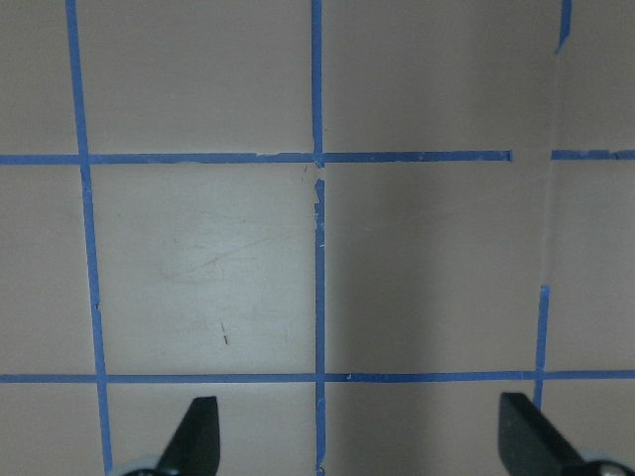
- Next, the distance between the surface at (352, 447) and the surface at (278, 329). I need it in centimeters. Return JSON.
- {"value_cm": 16.1}
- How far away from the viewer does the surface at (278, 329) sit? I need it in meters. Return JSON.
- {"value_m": 0.495}
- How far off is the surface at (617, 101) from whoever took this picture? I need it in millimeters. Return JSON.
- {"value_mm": 457}
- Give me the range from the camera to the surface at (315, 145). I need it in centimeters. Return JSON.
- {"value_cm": 46.4}
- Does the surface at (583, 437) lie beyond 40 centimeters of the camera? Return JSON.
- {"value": true}
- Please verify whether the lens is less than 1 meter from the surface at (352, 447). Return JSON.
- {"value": true}
